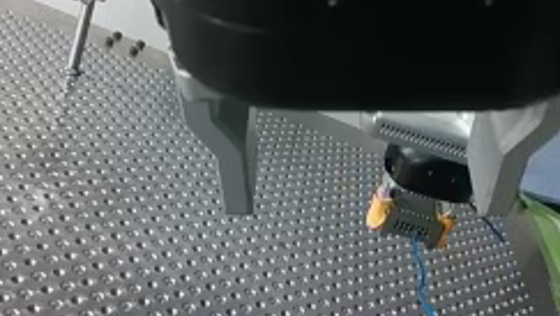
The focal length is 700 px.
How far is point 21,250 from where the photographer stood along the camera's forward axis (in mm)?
494

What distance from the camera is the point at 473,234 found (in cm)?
77.0

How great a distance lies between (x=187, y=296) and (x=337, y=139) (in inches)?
15.53

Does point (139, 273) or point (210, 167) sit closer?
point (139, 273)

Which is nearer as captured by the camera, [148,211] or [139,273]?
[139,273]

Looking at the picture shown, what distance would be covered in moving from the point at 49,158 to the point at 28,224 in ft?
0.32

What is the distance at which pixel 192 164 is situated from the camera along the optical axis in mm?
678

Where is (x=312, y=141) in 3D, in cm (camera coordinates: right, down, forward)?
(3.8, -1.9, 82.8)

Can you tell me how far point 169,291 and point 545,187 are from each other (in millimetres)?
630

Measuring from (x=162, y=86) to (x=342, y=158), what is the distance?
0.731 feet

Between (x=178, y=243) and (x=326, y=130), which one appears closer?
(x=178, y=243)

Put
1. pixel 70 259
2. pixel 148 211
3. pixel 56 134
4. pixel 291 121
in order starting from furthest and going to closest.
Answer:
pixel 291 121 > pixel 56 134 > pixel 148 211 > pixel 70 259

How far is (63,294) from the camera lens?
0.47 meters

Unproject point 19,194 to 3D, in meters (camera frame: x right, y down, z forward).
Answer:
(-0.197, 0.028, 0.543)

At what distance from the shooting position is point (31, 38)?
2.591ft

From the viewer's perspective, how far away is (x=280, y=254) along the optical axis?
599 millimetres

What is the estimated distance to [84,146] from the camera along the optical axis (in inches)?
25.01

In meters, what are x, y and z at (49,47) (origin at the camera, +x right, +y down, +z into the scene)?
(-0.253, -0.122, 0.788)

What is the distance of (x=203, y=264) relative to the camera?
551mm

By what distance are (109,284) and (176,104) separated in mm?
325

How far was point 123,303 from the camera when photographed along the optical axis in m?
0.48

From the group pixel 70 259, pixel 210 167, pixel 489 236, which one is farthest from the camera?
pixel 489 236

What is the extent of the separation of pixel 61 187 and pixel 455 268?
377mm
